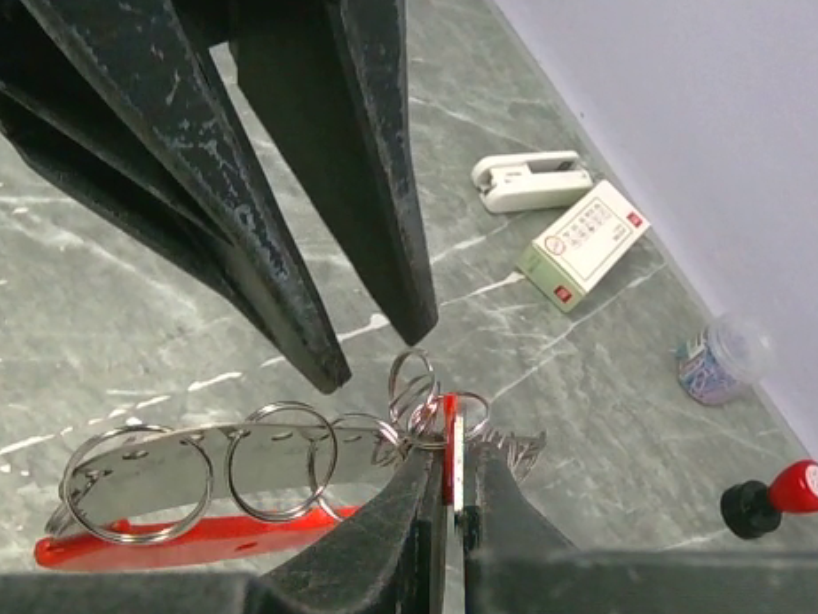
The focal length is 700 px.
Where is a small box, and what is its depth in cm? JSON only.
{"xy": [568, 259], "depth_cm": 51.9}
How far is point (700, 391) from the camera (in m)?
0.552
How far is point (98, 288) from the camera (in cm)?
39.2
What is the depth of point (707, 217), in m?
0.620
